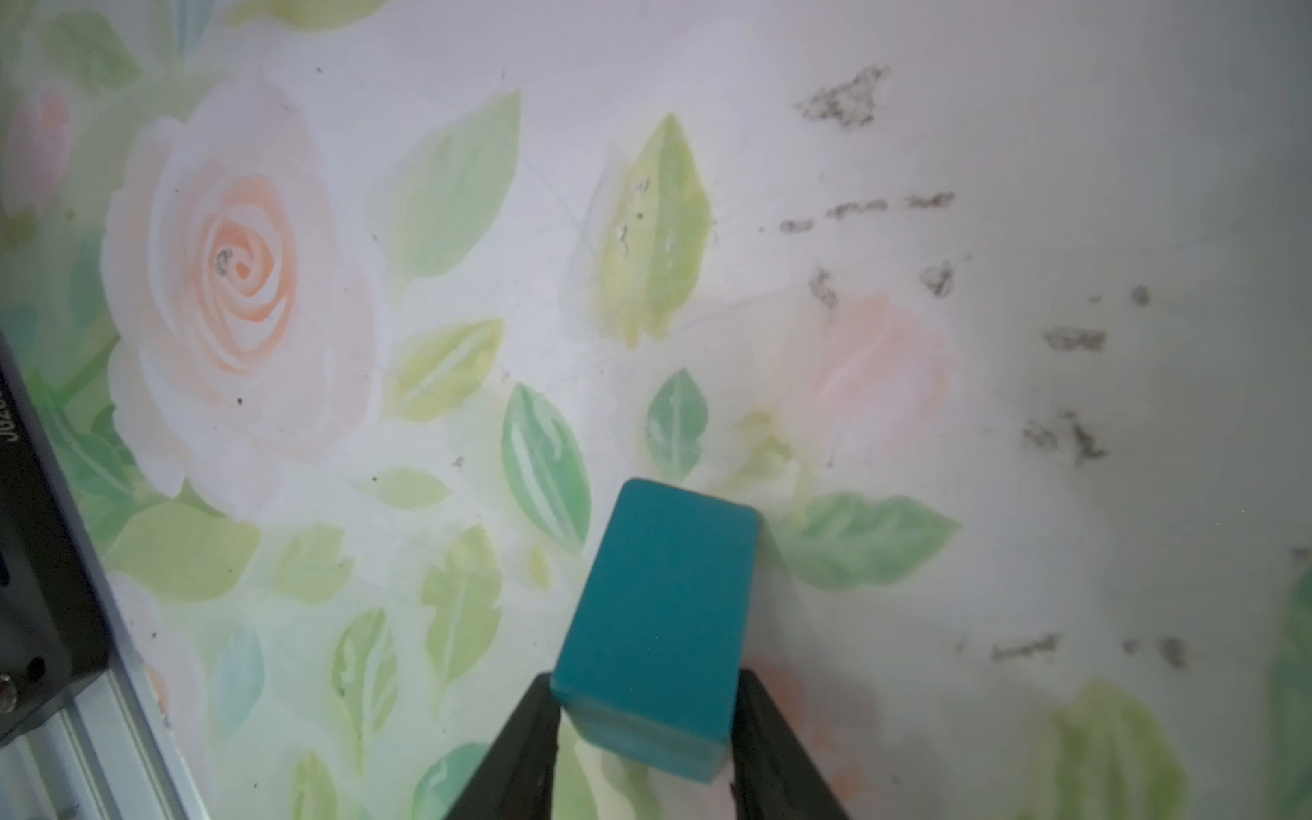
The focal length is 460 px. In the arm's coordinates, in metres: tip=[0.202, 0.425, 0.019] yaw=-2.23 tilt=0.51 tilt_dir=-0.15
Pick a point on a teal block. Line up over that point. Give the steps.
Teal block: at (666, 602)
Where the gripper would land: (647, 690)
Error right in the picture ≈ 0.005 m
Error up in the picture ≈ 0.021 m
Picture right, in the arm's axes = (cos(yaw), sin(yaw)) = (cos(-2.23), sin(-2.23)) = (-0.612, -0.790)
Picture up, in the arm's axes = (-sin(yaw), cos(yaw)) = (0.790, -0.612)
Move = error right · picture right + error up · picture up = 0.005 · (-0.612, -0.790) + 0.021 · (0.790, -0.612) = (0.014, -0.017) m
Target = tip + move = (0.202, 0.425) + (0.014, -0.017) = (0.216, 0.408) m
Length of the move = √(0.014² + (-0.017)²) = 0.022 m
Lined up to begin with (within 0.02 m)? 0.022 ≥ 0.02, so no
